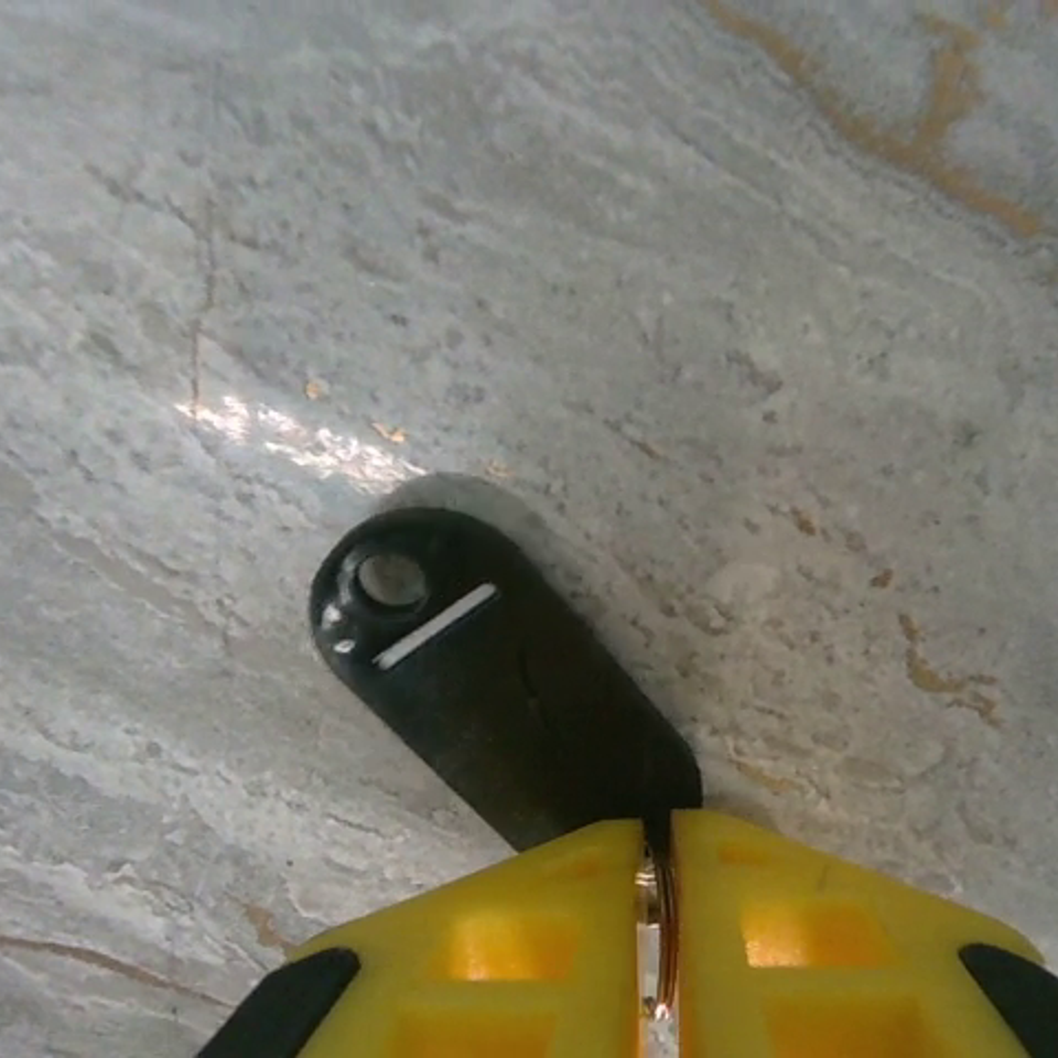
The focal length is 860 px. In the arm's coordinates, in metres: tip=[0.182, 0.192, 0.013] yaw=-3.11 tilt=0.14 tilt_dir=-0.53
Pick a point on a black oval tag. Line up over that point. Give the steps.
Black oval tag: pixel (483, 675)
Going straight down, the gripper lands at: (663, 835)
Gap right in the image ≈ -0.017 m
Gap up in the image ≈ 0.024 m
Image right, in the arm's axes = (cos(yaw), sin(yaw)) = (cos(-3.11), sin(-3.11)) = (-1.000, -0.032)
Image up, in the arm's axes = (-sin(yaw), cos(yaw)) = (0.032, -1.000)
Move = gap right · image right + gap up · image up = -0.017 · (-1.000, -0.032) + 0.024 · (0.032, -1.000) = (0.018, -0.023) m
Goal = tip + move = (0.182, 0.192) + (0.018, -0.023) = (0.200, 0.169) m
Length of the move = √(0.018² + (-0.023)²) = 0.029 m
Lined up to begin with (within 0.02 m)? 0.029 ≥ 0.02, so no
